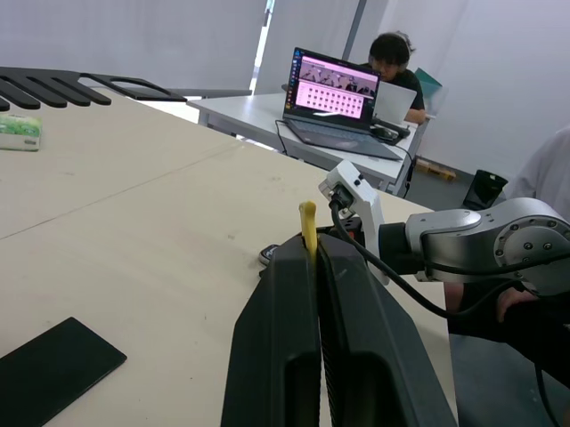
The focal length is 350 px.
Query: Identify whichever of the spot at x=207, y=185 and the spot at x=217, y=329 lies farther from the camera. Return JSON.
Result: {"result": "spot at x=207, y=185"}
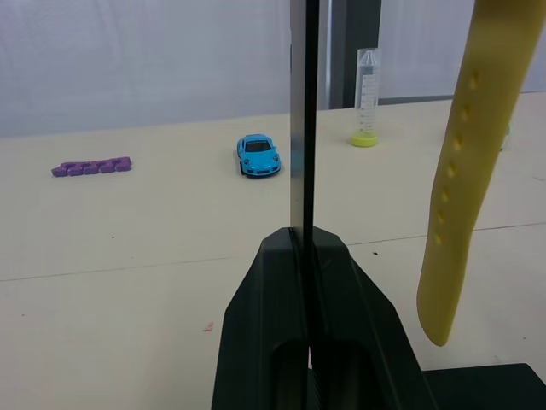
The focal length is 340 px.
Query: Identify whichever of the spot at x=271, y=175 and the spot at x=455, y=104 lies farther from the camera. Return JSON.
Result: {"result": "spot at x=271, y=175"}
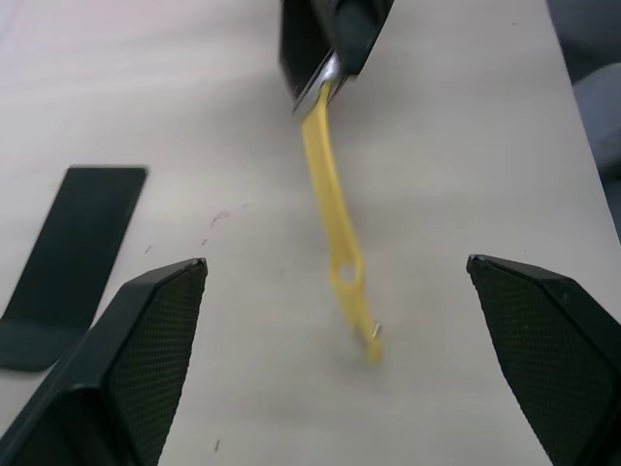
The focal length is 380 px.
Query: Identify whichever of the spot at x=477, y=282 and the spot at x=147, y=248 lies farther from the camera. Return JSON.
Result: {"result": "spot at x=147, y=248"}
